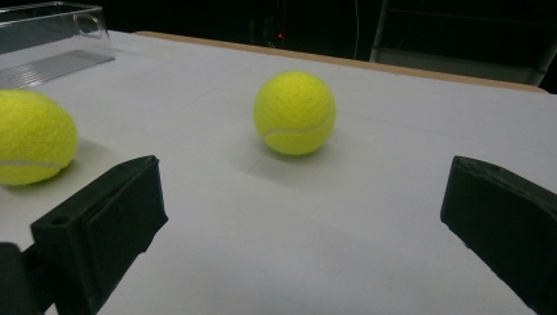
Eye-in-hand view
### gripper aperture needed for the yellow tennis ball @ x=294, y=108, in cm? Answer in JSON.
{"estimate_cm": 6.2}

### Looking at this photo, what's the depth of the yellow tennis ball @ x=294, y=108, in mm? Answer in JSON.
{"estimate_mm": 199}

